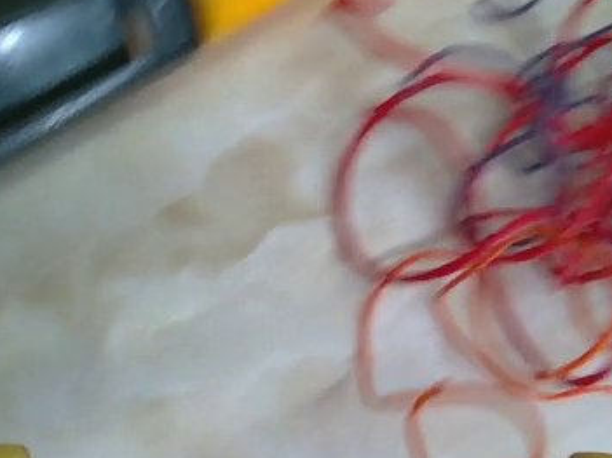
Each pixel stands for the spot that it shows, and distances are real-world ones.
A straight line from point (611, 251) to point (412, 14) would be 9.6 cm long.
Of point (213, 352) and point (398, 183), the one with the larger depth is point (398, 183).
The distance from the camera to point (377, 296) is 18.7 cm.
